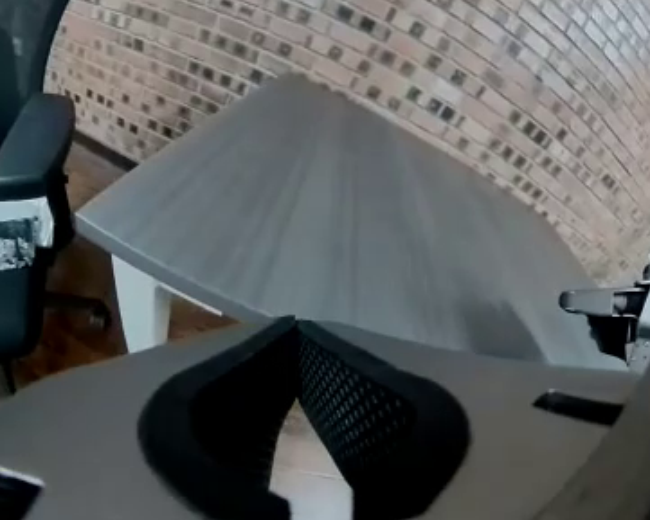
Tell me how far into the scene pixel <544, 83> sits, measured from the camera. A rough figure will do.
63 cm.

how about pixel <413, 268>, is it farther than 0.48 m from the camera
No.

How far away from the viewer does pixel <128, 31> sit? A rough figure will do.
59 cm.

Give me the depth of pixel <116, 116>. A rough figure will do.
82 cm.

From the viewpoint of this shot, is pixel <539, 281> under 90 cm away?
Yes.

